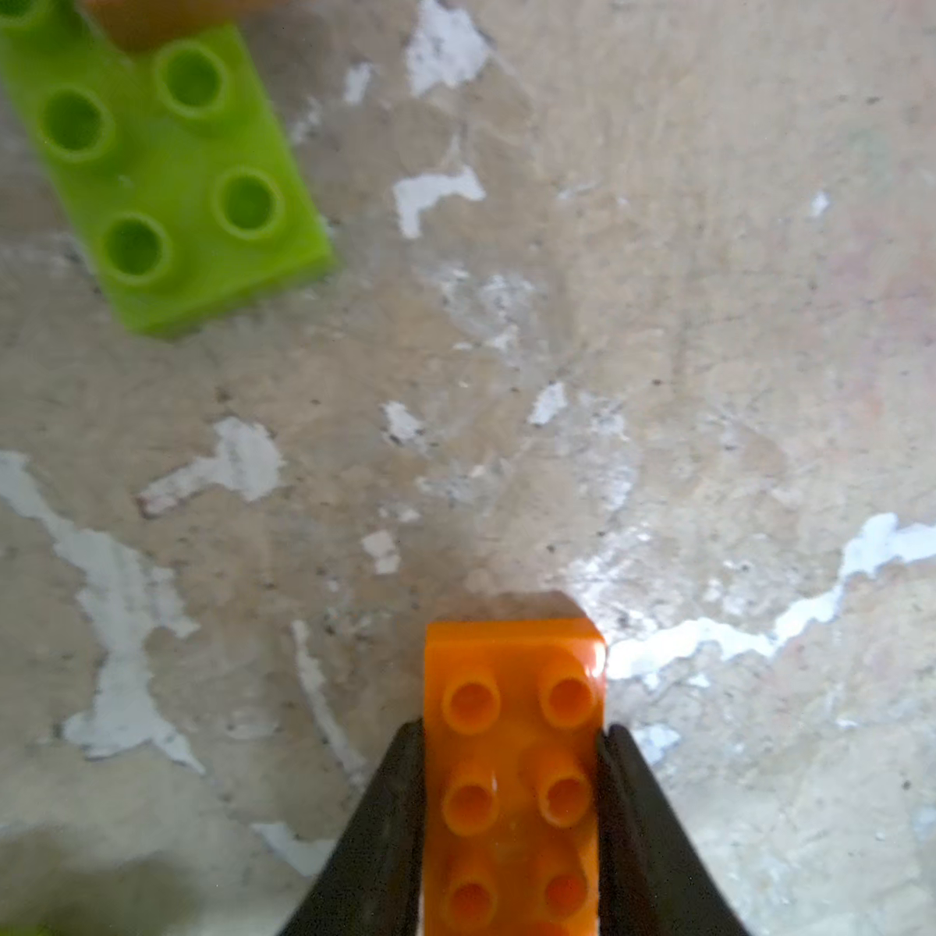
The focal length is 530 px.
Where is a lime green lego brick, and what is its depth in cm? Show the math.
Position in the image: (156, 134)
Opposite edges: (52, 181), (259, 80)
Span in the image = √((259 − 52)² + (181 − 80)²) = 230 px
Real span ≈ 3.1 cm
Depth = focal length × real span ÷ span in the image = 530 × 3.1 ÷ 230 = 7.1 cm
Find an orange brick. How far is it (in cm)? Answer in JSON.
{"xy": [515, 677], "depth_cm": 8.9}
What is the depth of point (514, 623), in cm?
9.5
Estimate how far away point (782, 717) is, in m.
0.112
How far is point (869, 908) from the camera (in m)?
0.121
